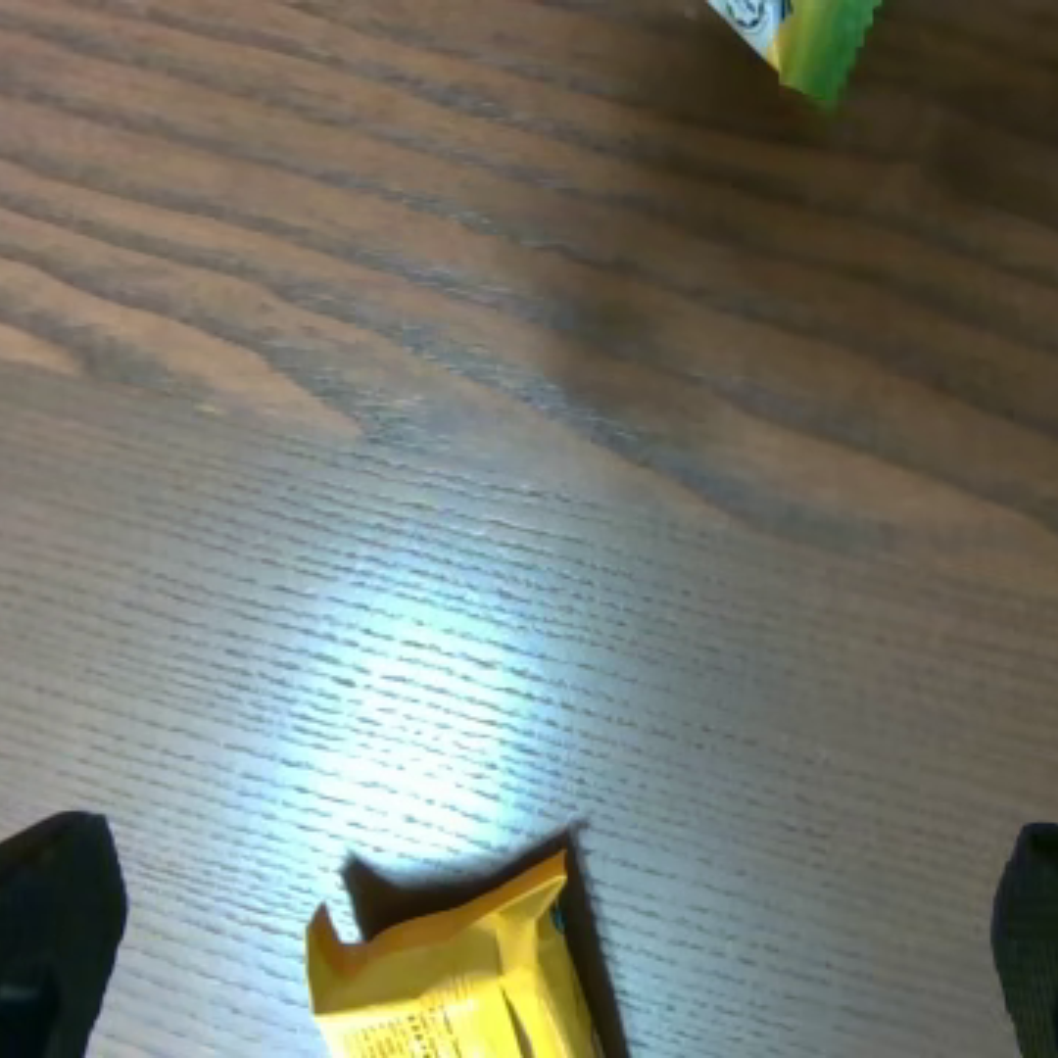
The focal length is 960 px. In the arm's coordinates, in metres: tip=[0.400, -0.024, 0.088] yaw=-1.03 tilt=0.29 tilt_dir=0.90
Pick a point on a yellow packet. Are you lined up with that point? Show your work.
Yellow packet: pixel (456, 985)
Going straight down, the gripper lands at: (598, 608)
Offset right in the image ≈ -0.024 m
Offset up in the image ≈ -0.069 m
Image right, in the arm's axes = (cos(yaw), sin(yaw)) = (cos(-1.03), sin(-1.03)) = (0.515, -0.857)
Image up, in the arm's axes = (-sin(yaw), cos(yaw)) = (0.857, 0.515)
Move = offset right · image right + offset up · image up = -0.024 · (0.515, -0.857) + (-0.069) · (0.857, 0.515) = (-0.071, -0.015) m
New position = tip + move = (0.400, -0.024) + (-0.071, -0.015) = (0.329, -0.039) m
Length of the move = √((-0.071)² + (-0.015)²) = 0.073 m
Lined up (within 0.02 m)? 0.073 ≥ 0.02, so no
